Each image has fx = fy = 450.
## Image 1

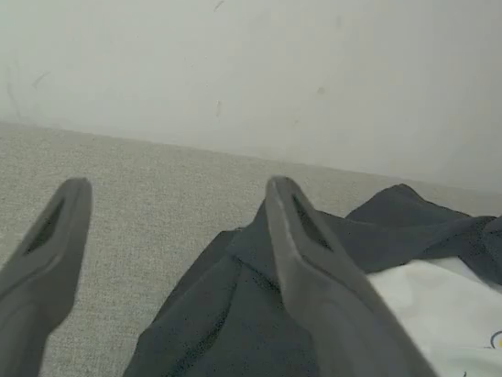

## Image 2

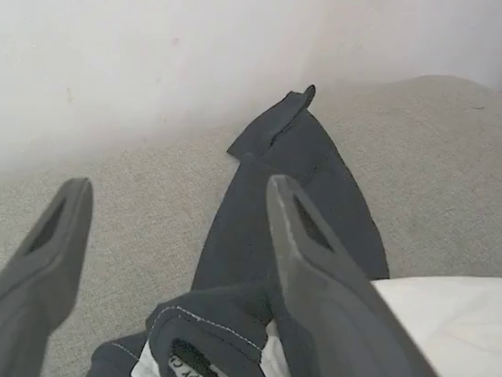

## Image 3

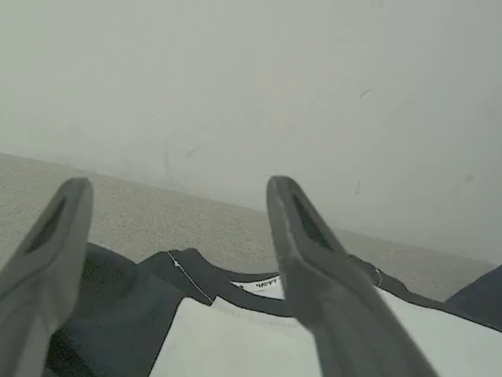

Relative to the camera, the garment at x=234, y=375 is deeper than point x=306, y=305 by 167 mm.
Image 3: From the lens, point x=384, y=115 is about 570 mm away.
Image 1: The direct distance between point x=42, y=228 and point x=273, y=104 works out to 521 mm.
